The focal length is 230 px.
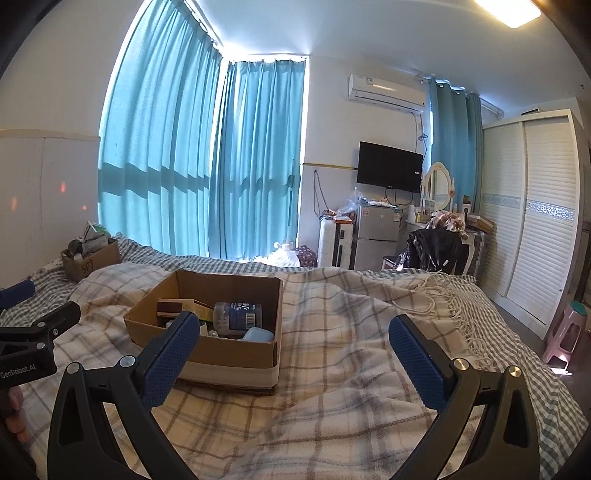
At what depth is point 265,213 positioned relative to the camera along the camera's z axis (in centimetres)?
239.5

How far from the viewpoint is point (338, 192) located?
87.52 inches

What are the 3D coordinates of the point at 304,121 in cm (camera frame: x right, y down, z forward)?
(9.0, -131.8, 210.9)

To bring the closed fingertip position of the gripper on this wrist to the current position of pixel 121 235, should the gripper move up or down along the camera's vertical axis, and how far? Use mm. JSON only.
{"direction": "up", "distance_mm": 94}

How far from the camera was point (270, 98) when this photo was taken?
2069 millimetres

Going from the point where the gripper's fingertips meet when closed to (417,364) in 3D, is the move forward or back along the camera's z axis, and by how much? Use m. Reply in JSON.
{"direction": "back", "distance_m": 0.054}

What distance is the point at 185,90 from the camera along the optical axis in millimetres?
1302

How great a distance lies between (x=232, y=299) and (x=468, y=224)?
8.669 feet

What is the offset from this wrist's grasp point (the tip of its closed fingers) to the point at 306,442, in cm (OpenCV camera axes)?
(1.0, 15.7, 3.5)

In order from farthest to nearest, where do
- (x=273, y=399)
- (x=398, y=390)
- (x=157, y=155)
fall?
(x=157, y=155) → (x=273, y=399) → (x=398, y=390)

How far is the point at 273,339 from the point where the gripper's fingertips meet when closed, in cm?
24.8

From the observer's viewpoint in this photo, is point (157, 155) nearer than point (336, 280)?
No

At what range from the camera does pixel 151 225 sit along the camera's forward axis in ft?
4.061

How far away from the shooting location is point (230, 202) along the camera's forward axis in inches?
92.61

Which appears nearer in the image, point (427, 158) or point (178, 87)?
point (178, 87)

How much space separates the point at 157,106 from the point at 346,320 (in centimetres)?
156.1

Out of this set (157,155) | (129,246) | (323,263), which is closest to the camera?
(129,246)

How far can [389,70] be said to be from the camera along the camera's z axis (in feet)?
6.029

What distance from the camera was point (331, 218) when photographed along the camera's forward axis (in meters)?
2.000

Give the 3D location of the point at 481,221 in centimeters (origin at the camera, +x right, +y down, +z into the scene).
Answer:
(199.7, -28.7, 183.2)

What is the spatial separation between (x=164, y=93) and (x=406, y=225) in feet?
7.849

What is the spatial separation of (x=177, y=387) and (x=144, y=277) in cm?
36.0

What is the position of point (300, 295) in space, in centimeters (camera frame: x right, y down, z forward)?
(1.2, 11.0, 52.5)

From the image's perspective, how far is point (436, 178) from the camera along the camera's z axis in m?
2.044

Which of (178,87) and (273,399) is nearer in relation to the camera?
(273,399)

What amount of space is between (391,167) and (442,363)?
93.02 inches

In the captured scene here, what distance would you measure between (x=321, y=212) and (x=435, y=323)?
2.055 metres
